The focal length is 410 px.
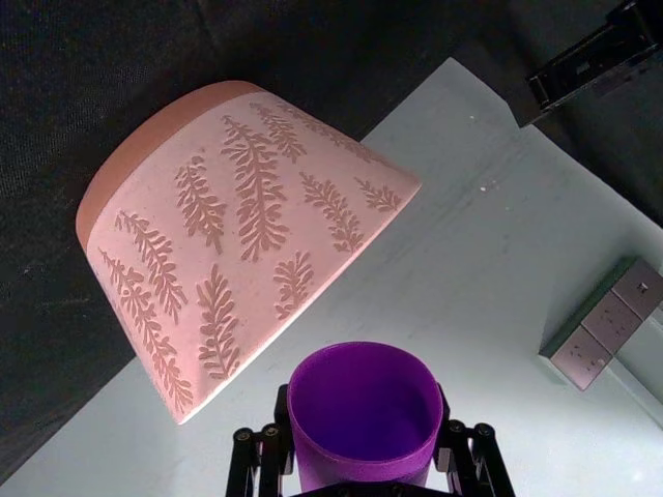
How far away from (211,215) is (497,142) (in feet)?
2.567

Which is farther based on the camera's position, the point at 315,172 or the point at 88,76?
the point at 315,172

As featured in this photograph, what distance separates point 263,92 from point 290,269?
0.250ft

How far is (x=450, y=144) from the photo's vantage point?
77.8 cm

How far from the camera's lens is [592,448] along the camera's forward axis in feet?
2.463

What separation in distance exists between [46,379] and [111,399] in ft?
1.741

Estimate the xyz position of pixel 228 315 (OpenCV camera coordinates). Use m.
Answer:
(-0.028, 0.018, 0.112)

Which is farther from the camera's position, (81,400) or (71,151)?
(81,400)

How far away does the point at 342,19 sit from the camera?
18.5 cm

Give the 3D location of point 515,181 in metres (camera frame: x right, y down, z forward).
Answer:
(0.356, -0.130, 0.783)

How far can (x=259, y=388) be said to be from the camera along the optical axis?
0.730m

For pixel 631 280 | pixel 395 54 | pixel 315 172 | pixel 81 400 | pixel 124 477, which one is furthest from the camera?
pixel 631 280

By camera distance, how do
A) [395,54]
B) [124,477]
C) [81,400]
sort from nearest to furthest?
[395,54] < [81,400] < [124,477]

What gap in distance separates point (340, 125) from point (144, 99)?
0.749 ft

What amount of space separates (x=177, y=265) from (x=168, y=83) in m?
0.057

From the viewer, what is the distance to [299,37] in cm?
16.8

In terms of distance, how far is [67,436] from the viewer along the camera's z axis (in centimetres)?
71.1

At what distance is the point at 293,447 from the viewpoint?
0.141 m

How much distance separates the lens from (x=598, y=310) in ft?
2.479

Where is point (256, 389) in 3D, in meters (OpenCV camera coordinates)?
(-0.133, 0.252, 0.729)

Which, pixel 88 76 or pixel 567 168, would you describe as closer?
pixel 88 76

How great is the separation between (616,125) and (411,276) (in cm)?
42.9

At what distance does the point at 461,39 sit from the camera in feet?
1.408
